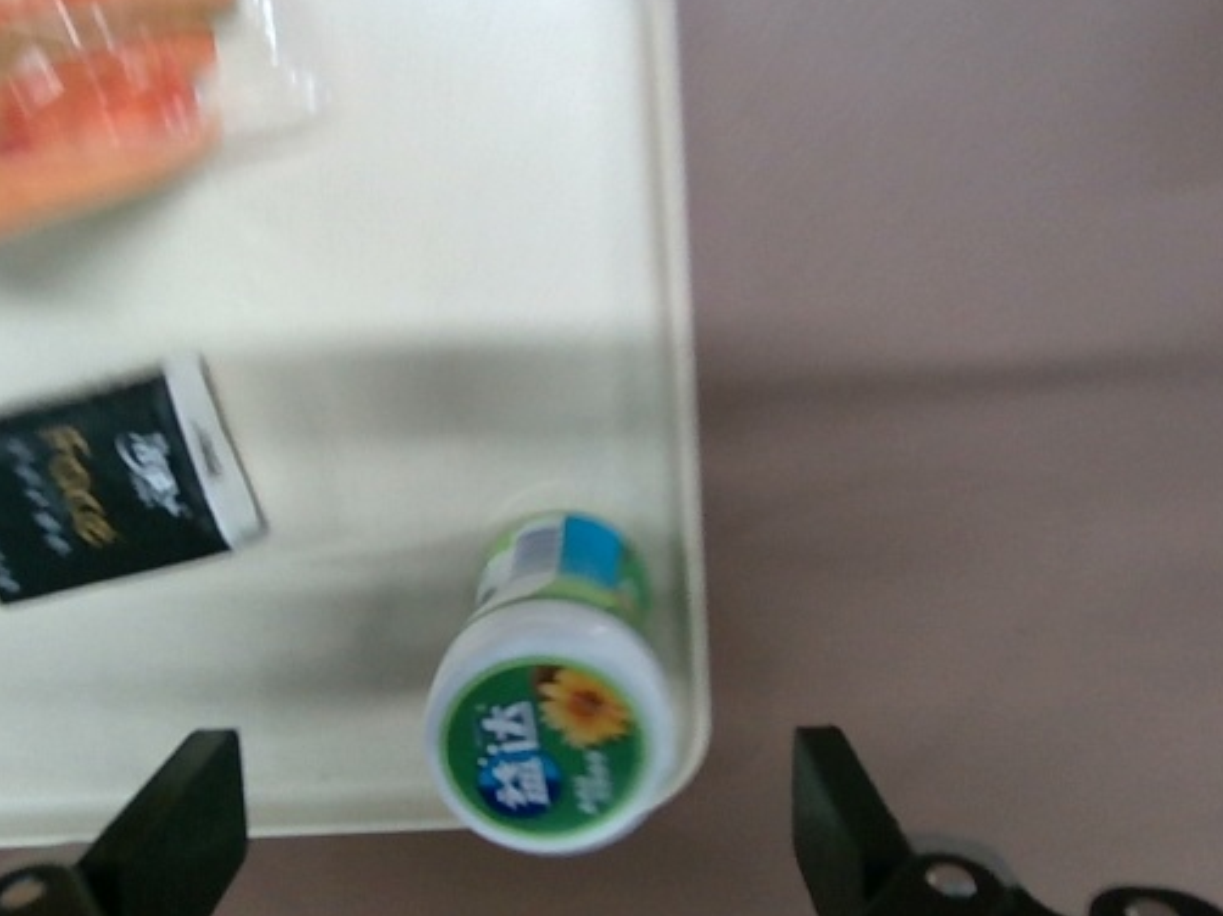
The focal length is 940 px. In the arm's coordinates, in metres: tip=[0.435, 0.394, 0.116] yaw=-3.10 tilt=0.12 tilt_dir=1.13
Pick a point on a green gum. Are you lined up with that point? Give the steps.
Green gum: at (544, 739)
Going straight down, the gripper lands at: (555, 603)
Offset right in the image ~ -0.002 m
Offset up in the image ~ -0.028 m
Image right, in the arm's axes = (cos(yaw), sin(yaw)) = (cos(-3.10), sin(-3.10)) = (-0.999, -0.042)
Image up, in the arm's axes = (-sin(yaw), cos(yaw)) = (0.042, -0.999)
Move = offset right * image right + offset up * image up = -0.002 * (-0.999, -0.042) + (-0.028) * (0.042, -0.999) = (0.001, 0.028) m
New position = tip + move = (0.435, 0.394) + (0.001, 0.028) = (0.436, 0.422) m
Distance to move = sqrt(0.001**2 + 0.028**2) = 0.028 m
Lined up (within 0.02 m)? 0.028 >= 0.02, so no
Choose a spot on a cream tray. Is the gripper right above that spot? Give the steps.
Cream tray: at (405, 149)
Going straight down, the gripper lands at: (555, 603)
Offset right in the image ~ -0.043 m
Offset up in the image ~ 0.099 m
Image right, in the arm's axes = (cos(yaw), sin(yaw)) = (cos(-3.10), sin(-3.10)) = (-0.999, -0.042)
Image up, in the arm's axes = (-sin(yaw), cos(yaw)) = (0.042, -0.999)
Move = offset right * image right + offset up * image up = -0.043 * (-0.999, -0.042) + 0.099 * (0.042, -0.999) = (0.047, -0.097) m
New position = tip + move = (0.435, 0.394) + (0.047, -0.097) = (0.482, 0.297) m
Distance to move = sqrt(0.047**2 + (-0.097)**2) = 0.108 m
Lined up (within 0.02 m)? 0.108 >= 0.02, so no
